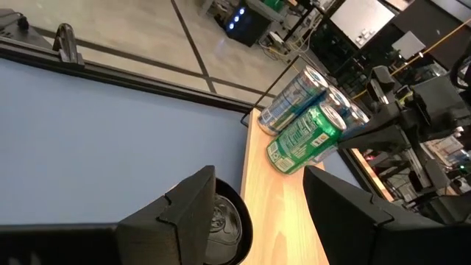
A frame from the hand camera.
> The can at (224, 224): how far above or below the gripper axis, as the wrist camera sees it?
4 cm down
> To grab the can at (224, 224), do I steer left or right?
Left
